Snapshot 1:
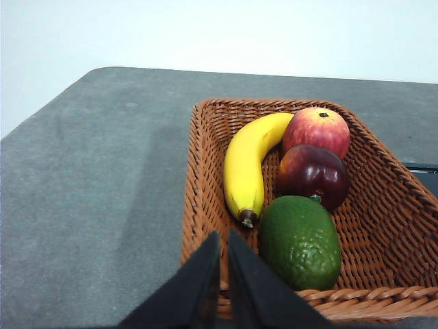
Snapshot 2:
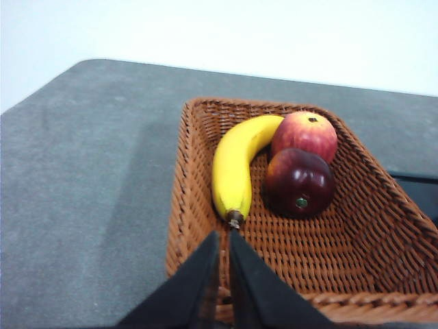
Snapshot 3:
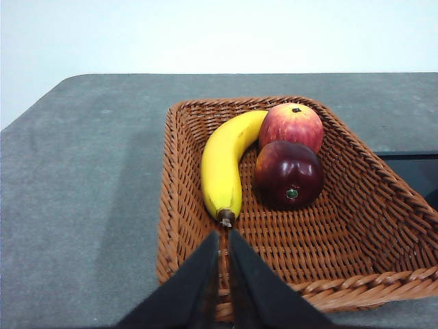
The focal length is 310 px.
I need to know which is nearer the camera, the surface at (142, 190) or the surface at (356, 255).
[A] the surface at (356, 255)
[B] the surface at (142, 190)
[A]

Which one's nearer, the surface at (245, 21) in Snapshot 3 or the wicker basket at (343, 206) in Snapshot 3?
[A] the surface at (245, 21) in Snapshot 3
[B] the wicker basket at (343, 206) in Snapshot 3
[B]

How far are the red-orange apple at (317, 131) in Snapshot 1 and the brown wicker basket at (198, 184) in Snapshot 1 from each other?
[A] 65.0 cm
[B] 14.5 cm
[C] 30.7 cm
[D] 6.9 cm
[B]

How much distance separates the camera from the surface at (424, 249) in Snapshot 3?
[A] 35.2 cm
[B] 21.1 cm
[B]

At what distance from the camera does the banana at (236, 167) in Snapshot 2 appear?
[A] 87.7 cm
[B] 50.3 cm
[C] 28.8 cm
[C]

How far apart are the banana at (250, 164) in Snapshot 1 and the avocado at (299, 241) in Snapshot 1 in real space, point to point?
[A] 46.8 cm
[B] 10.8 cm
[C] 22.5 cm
[B]

